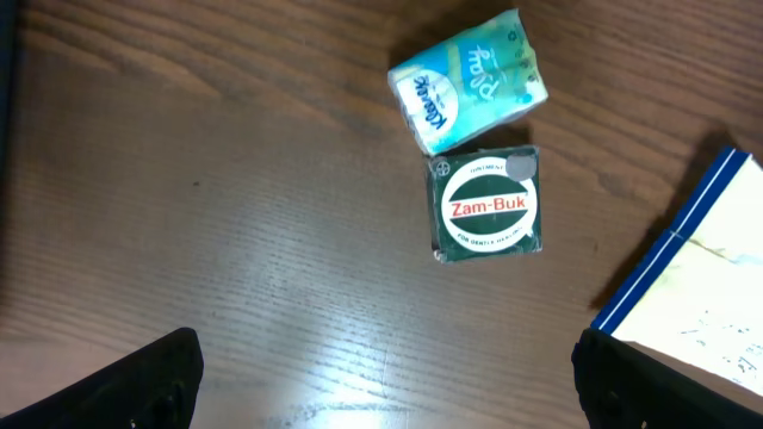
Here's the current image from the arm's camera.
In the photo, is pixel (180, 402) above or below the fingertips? below
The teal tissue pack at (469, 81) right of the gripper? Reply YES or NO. YES
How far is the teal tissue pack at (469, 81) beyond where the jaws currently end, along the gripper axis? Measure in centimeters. 14.2 centimeters
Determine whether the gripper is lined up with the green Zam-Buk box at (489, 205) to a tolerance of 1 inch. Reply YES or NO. NO
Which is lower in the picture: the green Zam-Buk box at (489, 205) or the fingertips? the fingertips
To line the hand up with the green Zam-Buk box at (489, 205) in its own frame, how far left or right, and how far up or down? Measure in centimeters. 6.1 centimeters right, 2.1 centimeters down
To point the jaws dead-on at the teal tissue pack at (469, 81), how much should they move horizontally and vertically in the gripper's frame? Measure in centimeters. 4.5 centimeters right, 4.6 centimeters up
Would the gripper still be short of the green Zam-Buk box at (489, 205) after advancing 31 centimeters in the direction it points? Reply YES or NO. NO
